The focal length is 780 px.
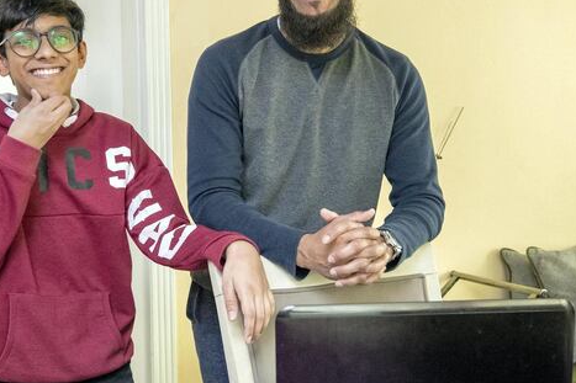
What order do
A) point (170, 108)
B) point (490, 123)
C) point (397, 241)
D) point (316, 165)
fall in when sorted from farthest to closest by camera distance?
point (490, 123) > point (170, 108) > point (316, 165) > point (397, 241)

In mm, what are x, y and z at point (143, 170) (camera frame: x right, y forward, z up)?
(-292, 1562, 42)

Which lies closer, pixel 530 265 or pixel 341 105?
pixel 341 105

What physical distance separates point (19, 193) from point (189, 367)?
1356 millimetres

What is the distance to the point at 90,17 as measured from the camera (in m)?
2.45

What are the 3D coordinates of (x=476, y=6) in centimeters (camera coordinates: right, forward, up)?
(74, 307, 73)

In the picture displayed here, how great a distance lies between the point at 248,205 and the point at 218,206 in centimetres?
7

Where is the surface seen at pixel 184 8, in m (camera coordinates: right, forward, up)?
(-0.33, 2.47, 0.59)

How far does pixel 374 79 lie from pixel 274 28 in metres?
0.24

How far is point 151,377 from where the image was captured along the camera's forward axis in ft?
8.07

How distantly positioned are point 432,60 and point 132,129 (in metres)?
1.67

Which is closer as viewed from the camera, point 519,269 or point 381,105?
point 381,105

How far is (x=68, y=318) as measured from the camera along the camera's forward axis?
144cm

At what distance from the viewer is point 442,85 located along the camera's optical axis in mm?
3018

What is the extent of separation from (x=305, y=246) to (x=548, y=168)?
92.2 inches

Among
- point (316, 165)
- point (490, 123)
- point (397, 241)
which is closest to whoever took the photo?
point (397, 241)

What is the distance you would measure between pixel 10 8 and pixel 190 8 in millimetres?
1065

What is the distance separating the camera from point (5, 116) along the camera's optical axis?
1.46 m

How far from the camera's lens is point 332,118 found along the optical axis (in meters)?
1.59

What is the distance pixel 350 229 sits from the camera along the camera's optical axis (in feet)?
3.99

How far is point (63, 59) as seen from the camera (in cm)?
147

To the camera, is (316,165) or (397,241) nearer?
(397,241)

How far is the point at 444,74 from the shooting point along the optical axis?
9.90 ft
